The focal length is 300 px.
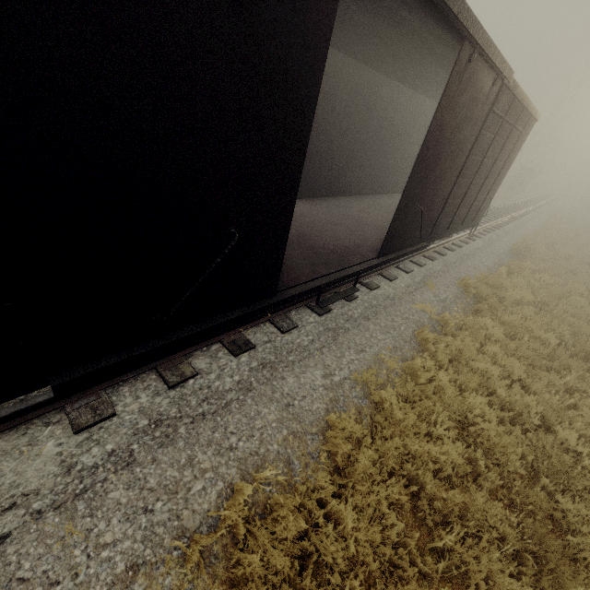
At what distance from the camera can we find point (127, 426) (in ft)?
11.0

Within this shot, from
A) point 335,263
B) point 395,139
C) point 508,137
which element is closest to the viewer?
point 335,263

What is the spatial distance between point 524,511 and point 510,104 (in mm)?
8054

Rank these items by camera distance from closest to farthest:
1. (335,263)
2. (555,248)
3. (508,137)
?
1. (335,263)
2. (508,137)
3. (555,248)

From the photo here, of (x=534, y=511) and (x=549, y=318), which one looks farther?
(x=549, y=318)

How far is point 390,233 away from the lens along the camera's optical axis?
5.61m

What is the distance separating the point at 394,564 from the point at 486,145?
8363mm

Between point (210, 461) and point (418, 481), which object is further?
point (418, 481)

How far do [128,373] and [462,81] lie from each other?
254 inches

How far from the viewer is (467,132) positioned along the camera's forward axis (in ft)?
18.9

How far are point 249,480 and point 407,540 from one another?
1947mm

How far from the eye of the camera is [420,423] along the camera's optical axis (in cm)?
423

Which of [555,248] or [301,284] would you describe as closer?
[301,284]

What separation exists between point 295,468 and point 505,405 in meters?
4.47

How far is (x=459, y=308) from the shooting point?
25.6ft

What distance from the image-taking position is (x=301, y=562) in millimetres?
3070

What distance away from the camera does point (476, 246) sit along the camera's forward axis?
43.2ft

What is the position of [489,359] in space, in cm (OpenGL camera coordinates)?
(420, -138, -636)

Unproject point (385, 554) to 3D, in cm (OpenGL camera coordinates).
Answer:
(100, -287, -326)

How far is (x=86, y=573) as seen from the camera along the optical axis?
7.98 ft

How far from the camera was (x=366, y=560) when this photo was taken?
3.01 meters

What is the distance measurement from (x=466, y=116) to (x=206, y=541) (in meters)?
7.27

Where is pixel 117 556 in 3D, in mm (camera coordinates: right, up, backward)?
(-1542, -2270, -2562)
